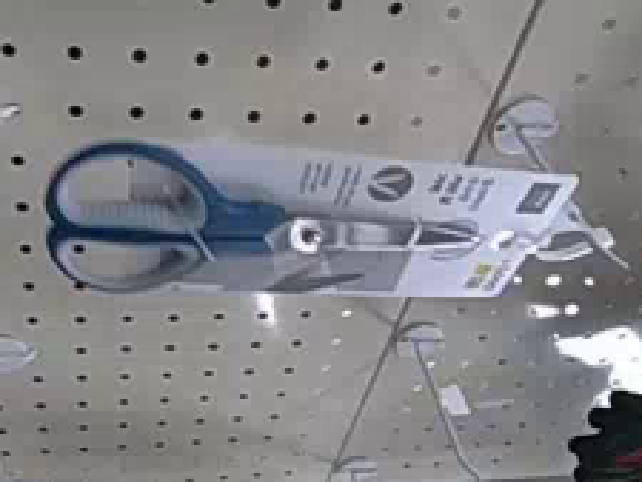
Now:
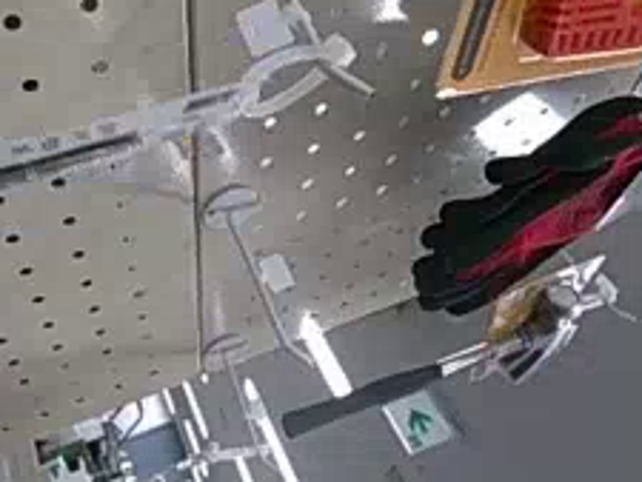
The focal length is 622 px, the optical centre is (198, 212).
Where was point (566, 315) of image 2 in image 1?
out of view
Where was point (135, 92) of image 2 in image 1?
hidden
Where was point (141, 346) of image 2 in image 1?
[293, 443]
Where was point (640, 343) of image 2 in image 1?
out of view
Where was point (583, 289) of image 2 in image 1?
out of view
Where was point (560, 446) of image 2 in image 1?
out of view
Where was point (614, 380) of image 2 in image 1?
out of view
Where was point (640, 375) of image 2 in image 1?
out of view
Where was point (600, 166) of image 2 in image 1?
out of view
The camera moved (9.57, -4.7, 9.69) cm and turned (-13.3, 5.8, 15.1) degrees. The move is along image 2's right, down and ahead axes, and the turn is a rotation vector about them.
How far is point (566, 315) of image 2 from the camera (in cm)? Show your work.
In image 1: out of view, so can't triangulate
Depth ~ 47.9 cm
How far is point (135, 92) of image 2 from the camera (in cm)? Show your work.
In image 1: hidden, so can't triangulate
Depth ~ 26.9 cm
